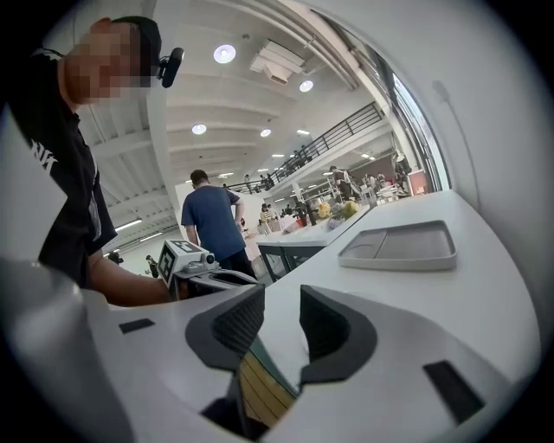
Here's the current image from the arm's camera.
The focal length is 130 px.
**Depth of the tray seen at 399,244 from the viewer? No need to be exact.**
0.30m

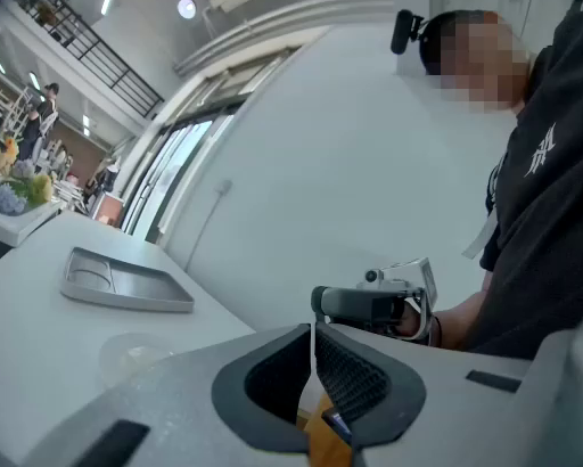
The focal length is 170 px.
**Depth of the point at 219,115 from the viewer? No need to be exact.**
2.02m

